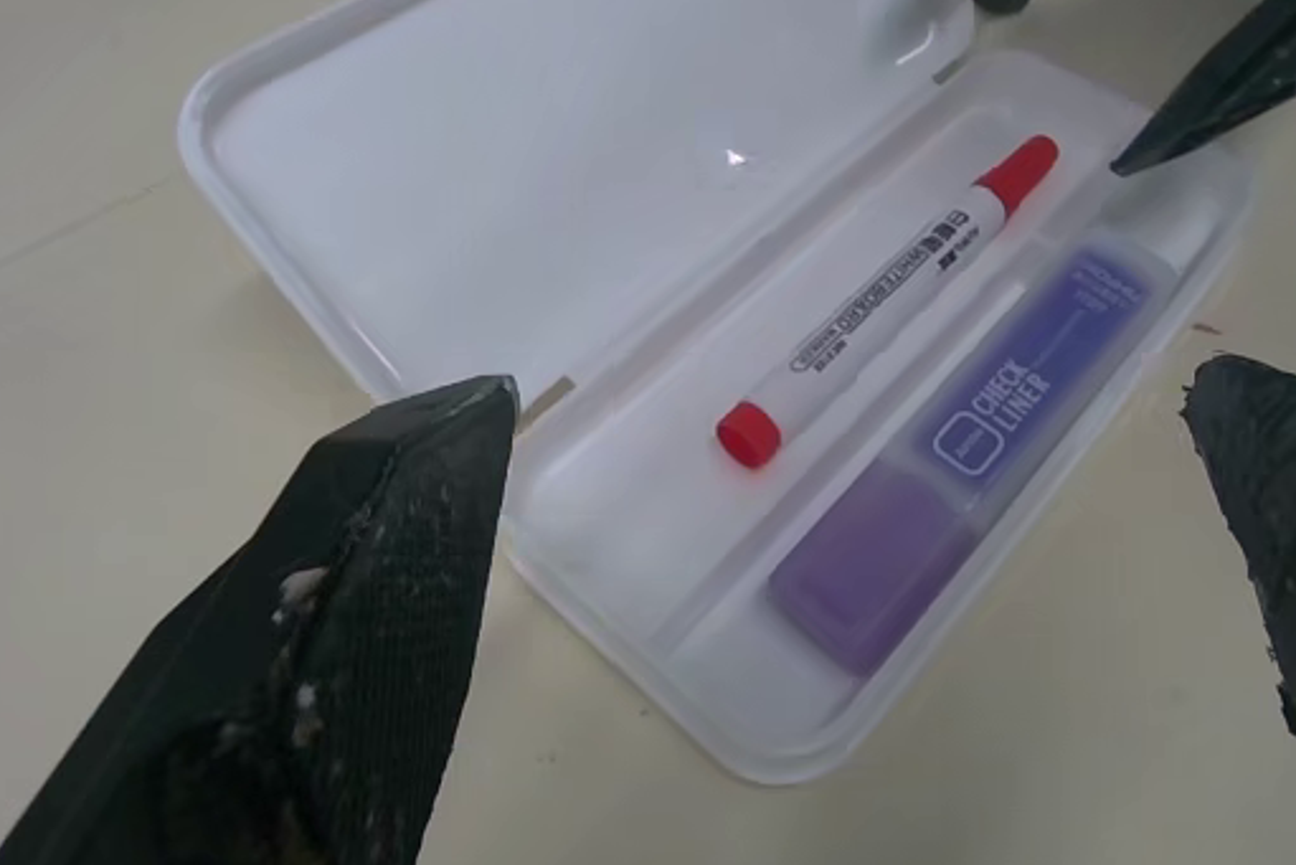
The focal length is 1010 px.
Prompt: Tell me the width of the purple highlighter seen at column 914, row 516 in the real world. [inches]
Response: 1.0in

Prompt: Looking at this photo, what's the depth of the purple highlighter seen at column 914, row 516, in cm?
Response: 19.6cm

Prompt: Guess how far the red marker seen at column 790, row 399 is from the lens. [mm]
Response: 224mm

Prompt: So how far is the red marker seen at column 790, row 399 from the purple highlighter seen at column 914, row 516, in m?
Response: 0.042m

